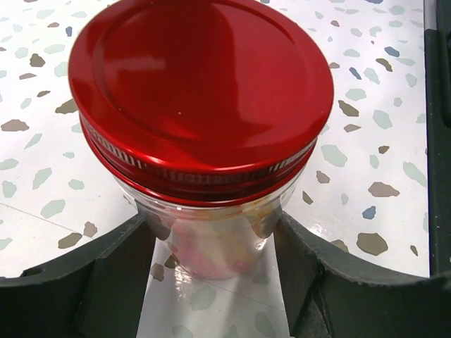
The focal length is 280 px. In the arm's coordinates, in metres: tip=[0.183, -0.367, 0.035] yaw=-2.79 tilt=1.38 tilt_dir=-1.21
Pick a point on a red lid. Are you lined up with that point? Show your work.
Red lid: pixel (201, 91)
Spot straight below the gripper: (214, 216)
Offset right in the picture: about 0.003 m
Offset up in the picture: about -0.011 m (measured in the arm's xy plane; from this camera angle, the point appears above the landing spot)
Picture right, in the arm's axes = (cos(yaw), sin(yaw)) = (cos(-2.79), sin(-2.79)) = (-0.939, -0.344)
Picture up, in the arm's axes = (-sin(yaw), cos(yaw)) = (0.344, -0.939)
Move = offset right * picture right + offset up * picture up = 0.003 * (-0.939, -0.344) + (-0.011) * (0.344, -0.939) = (-0.007, 0.009) m
Goal = tip + move = (0.183, -0.367) + (-0.007, 0.009) = (0.176, -0.358) m
Length of the move = sqrt((-0.007)^2 + 0.009^2) = 0.011 m
Lined up (within 0.02 m)? 0.011 < 0.02, so yes
